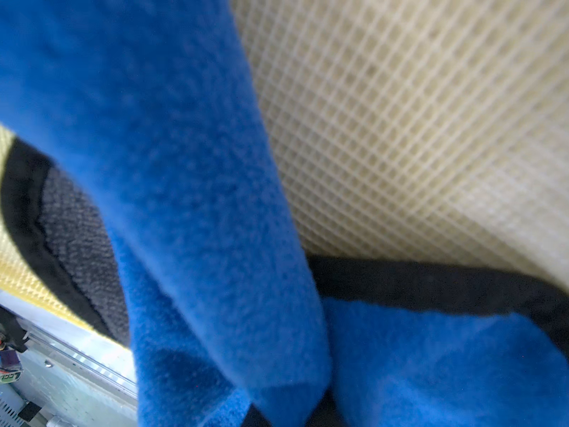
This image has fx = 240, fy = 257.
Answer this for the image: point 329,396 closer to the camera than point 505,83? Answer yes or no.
no
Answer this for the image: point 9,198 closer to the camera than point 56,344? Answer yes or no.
yes
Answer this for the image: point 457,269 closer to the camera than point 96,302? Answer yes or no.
yes
